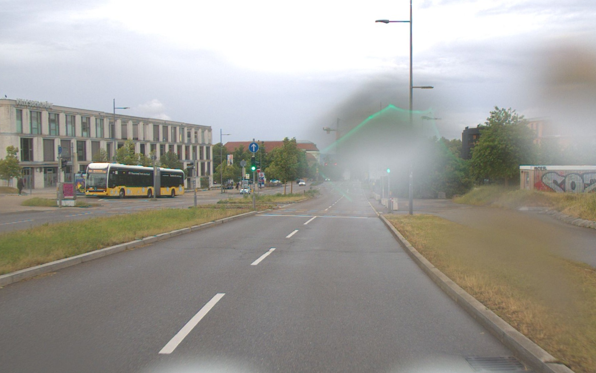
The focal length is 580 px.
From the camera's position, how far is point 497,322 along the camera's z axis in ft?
20.2

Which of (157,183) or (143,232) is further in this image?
(157,183)

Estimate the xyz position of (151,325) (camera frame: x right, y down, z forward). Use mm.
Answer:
(-1550, 1406, 6236)

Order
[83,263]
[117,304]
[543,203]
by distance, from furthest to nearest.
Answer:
[543,203] → [83,263] → [117,304]

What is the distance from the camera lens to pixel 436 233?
1665 cm

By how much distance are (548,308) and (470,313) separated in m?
0.89

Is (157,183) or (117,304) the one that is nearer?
(117,304)

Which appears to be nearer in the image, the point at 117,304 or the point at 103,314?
the point at 103,314

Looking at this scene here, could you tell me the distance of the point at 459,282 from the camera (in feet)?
27.8

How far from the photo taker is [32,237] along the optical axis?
1407 centimetres

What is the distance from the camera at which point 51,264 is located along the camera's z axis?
32.7 ft

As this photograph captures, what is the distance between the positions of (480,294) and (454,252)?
4576 millimetres

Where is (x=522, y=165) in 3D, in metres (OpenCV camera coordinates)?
(16.87, -1.51, 43.00)

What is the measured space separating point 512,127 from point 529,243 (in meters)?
34.8

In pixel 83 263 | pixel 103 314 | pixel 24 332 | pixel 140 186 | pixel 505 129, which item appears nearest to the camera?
pixel 24 332

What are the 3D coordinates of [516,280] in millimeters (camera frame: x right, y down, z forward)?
(3327, 1362, 8720)

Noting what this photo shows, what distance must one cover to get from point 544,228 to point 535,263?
8.58 meters

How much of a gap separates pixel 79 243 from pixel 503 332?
945 cm

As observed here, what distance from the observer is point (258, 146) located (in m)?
35.4

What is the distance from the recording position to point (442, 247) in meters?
13.1

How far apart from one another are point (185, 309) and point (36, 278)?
3385 millimetres

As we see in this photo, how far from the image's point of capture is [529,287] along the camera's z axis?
8.03 m

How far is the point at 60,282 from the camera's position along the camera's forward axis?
29.0 feet
